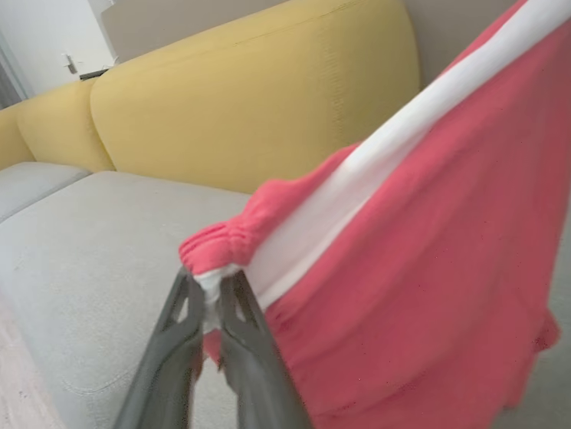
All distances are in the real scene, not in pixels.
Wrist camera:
What's the as-the-crow-flies distance from pixel [106, 232] to pixel [82, 196]? 39.0 cm
How much farther than pixel [298, 64] is pixel [106, 232] from the camera? 10.8 cm
Camera-wise, pixel [82, 196] or pixel [206, 404], which is closer? pixel [206, 404]
Depth reading at pixel [531, 70]? 14.0 cm
Does pixel [192, 143] appear closer to the camera than pixel [60, 123] in this picture? Yes or no? yes
Estimate, in the real 3D scene, the distance from pixel [531, 70] to pixel [206, 404]. 37.2 cm
